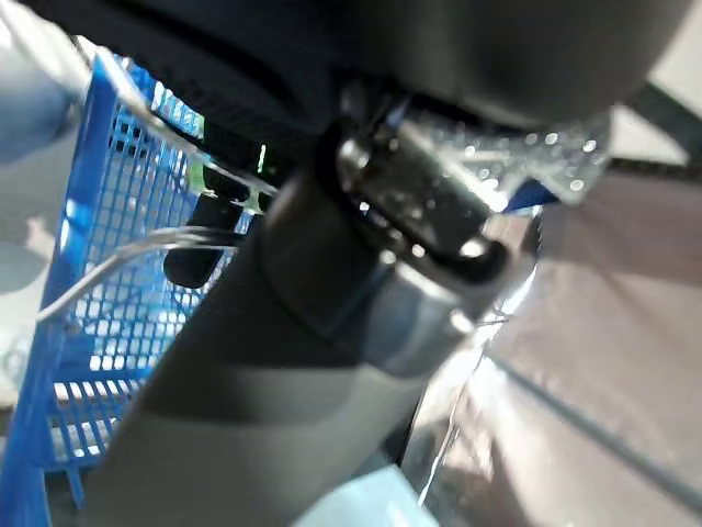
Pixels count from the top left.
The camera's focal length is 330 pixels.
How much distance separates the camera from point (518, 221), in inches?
26.8 in or so.
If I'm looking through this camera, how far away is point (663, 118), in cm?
25.8 cm.
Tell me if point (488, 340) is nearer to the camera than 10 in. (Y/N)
N
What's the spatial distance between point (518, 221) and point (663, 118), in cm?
I get 43.2 cm.
